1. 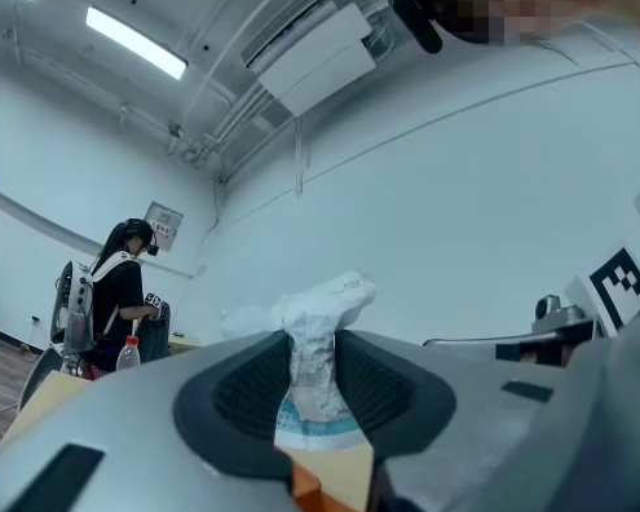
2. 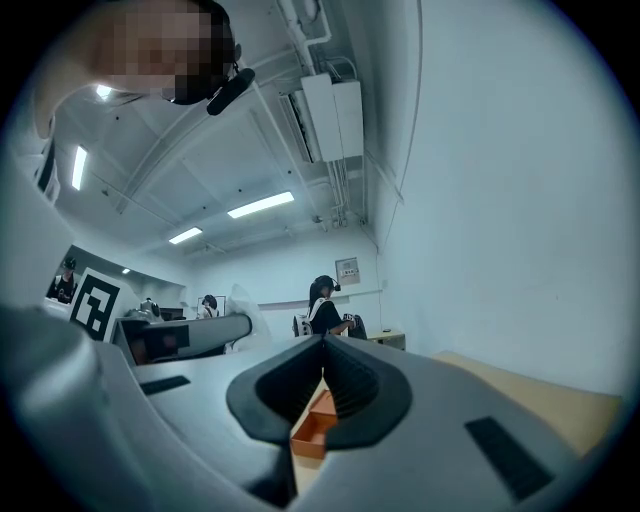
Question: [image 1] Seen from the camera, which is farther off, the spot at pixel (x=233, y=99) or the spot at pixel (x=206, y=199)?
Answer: The spot at pixel (x=206, y=199).

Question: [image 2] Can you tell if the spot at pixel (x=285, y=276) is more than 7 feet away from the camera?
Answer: Yes.

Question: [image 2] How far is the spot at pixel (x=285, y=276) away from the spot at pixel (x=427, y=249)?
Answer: Roughly 9.6 feet.

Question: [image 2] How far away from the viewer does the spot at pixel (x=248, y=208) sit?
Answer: Roughly 7.6 feet.

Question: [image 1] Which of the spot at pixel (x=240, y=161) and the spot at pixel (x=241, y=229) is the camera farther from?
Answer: The spot at pixel (x=240, y=161).

